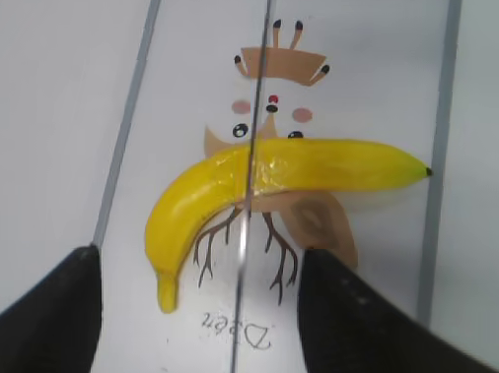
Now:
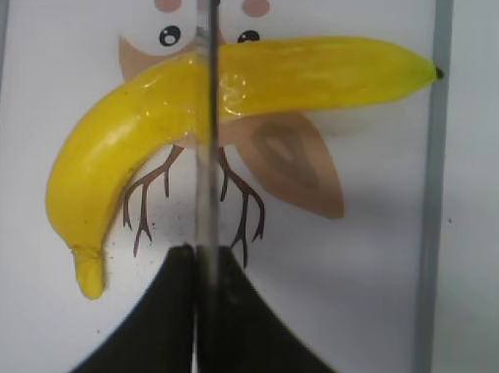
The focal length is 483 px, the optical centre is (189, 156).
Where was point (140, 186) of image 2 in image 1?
[208, 234]
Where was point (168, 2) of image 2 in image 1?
[241, 107]
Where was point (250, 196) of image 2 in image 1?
[288, 250]
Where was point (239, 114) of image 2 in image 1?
[282, 187]
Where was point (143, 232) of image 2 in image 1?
[207, 269]
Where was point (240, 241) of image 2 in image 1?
[277, 284]
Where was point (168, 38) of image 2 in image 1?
[238, 132]
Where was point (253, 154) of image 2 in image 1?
[293, 218]
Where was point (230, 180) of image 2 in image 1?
[273, 237]
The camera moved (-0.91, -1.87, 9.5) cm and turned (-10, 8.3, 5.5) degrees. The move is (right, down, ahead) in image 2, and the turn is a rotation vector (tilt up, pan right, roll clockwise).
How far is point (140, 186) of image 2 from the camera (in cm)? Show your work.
Match in image 1: (208, 234)
Lens distortion: small
With the camera's turn undone = (208, 234) rotated by (10, -8.3, -5.5) degrees = (141, 150)
Parallax in y = 150 - 186 = -36 px
Pixels from centre = 150 - 156 = -6 px
Depth = (focal length * move down - pixels from centre * move ahead) / parallax = (483 * (-1.87) - (-6) * 9.5) / (-36) = (-903.21 - (-57)) / (-36) = -846.21 / (-36) = 23.5 cm
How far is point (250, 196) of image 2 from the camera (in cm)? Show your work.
Match in image 1: (288, 250)
Lens distortion: small
With the camera's turn undone = (288, 250) rotated by (10, -8.3, -5.5) degrees = (220, 157)
Parallax in y = 157 - 196 = -39 px
Pixels from centre = 157 - 156 = 1 px
Depth = (focal length * move down - pixels from centre * move ahead) / parallax = (483 * (-1.87) - 1 * 9.5) / (-39) = (-903.21 - 9.5) / (-39) = -912.71 / (-39) = 23.4 cm
